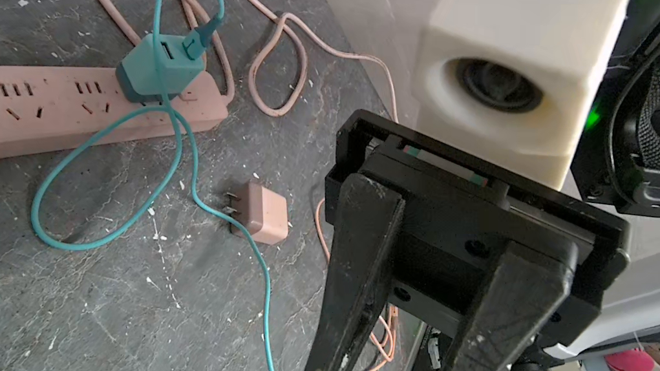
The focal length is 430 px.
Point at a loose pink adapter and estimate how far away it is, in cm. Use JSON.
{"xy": [265, 213], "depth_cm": 37.4}
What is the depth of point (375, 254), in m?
0.133
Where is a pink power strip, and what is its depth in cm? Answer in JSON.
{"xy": [3, 113], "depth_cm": 23.9}
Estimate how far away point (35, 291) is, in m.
0.244
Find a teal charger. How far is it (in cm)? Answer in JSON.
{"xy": [165, 74], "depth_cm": 29.2}
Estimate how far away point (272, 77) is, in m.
0.506
